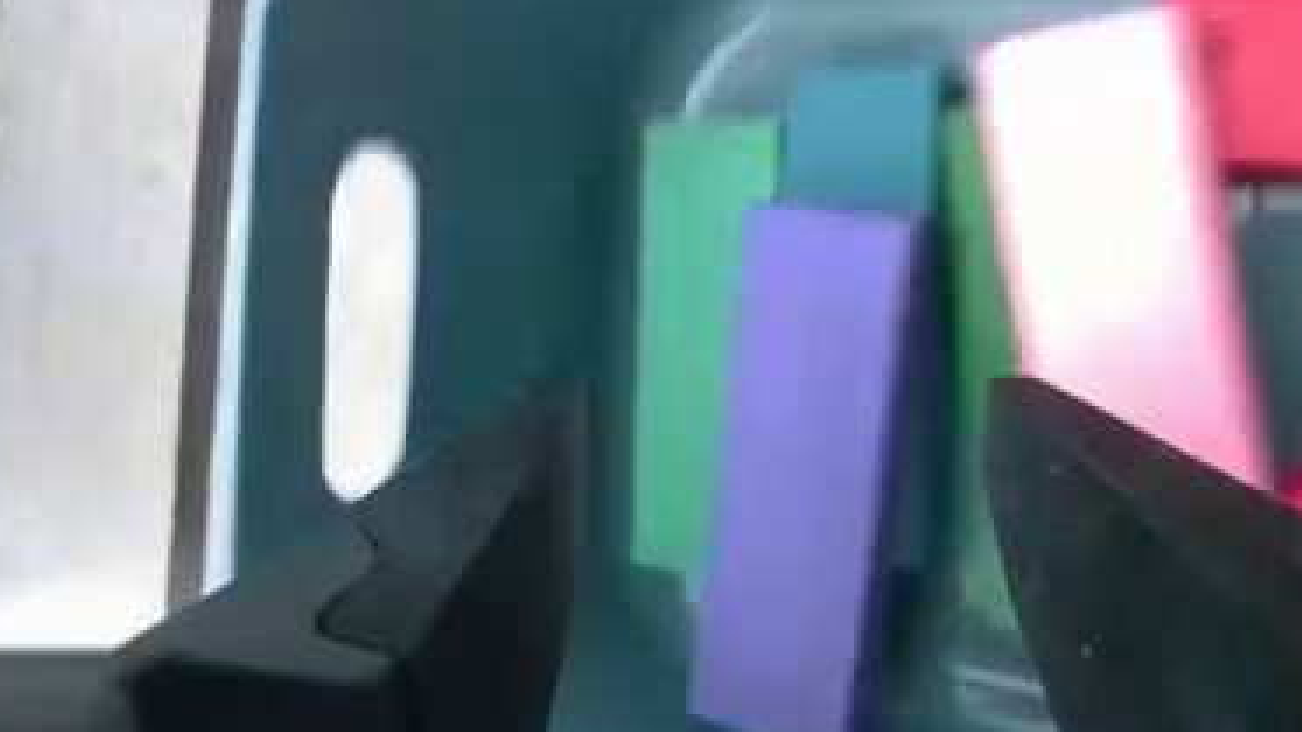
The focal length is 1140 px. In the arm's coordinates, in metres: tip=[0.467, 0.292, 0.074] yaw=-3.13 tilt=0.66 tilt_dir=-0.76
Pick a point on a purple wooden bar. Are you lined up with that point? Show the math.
Purple wooden bar: pixel (813, 467)
Spot straight below the gripper: (923, 413)
Gap right in the picture ~ -0.014 m
Gap up in the picture ~ -0.007 m
Picture right, in the arm's axes = (cos(yaw), sin(yaw)) = (cos(-3.13), sin(-3.13)) = (-1.000, -0.012)
Picture up, in the arm's axes = (-sin(yaw), cos(yaw)) = (0.012, -1.000)
Move = gap right * picture right + gap up * picture up = -0.014 * (-1.000, -0.012) + (-0.007) * (0.012, -1.000) = (0.014, 0.007) m
Goal = tip + move = (0.467, 0.292) + (0.014, 0.007) = (0.481, 0.299) m
Distance to move = sqrt(0.014**2 + 0.007**2) = 0.016 m
Lined up (within 0.02 m)? 0.016 < 0.02, so yes
